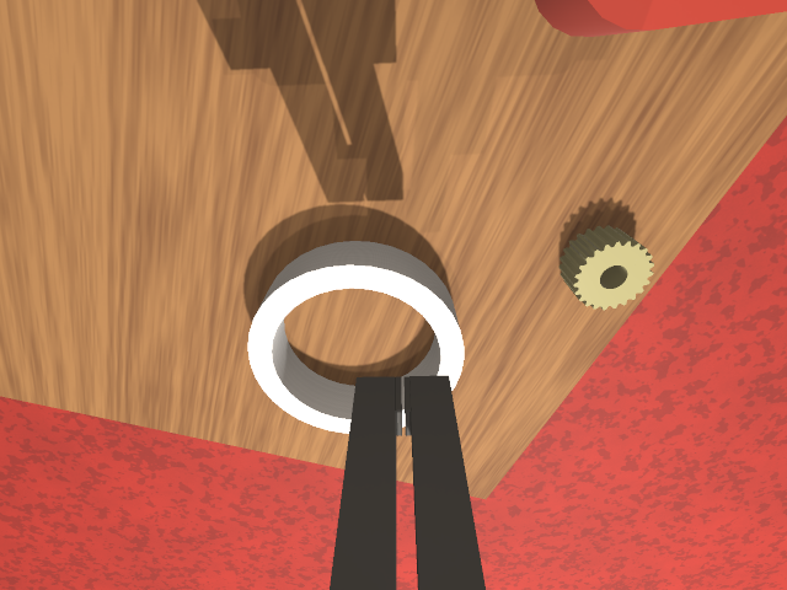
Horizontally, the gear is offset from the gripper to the right.
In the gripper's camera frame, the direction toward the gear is up.
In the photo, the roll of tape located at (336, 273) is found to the left of the gripper.
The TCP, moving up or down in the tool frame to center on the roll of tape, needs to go 0.021 metres up.
